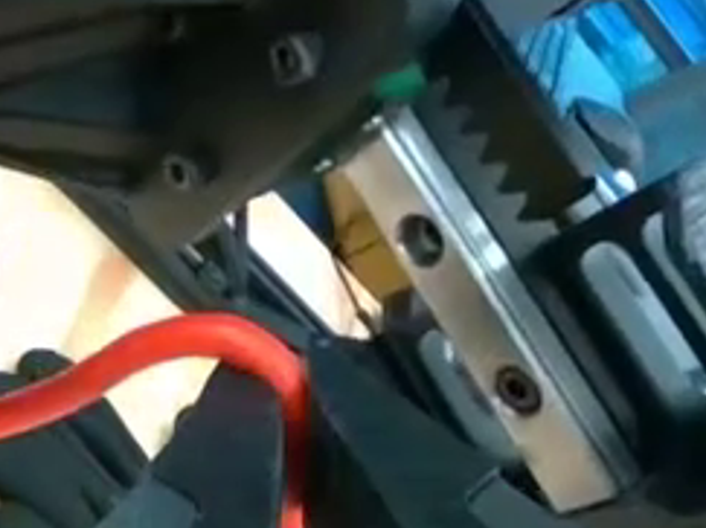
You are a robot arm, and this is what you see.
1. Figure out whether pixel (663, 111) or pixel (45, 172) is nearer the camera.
Pixel (45, 172)
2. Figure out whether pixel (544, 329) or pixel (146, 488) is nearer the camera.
Pixel (146, 488)
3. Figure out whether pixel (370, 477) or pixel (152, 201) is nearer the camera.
Pixel (370, 477)
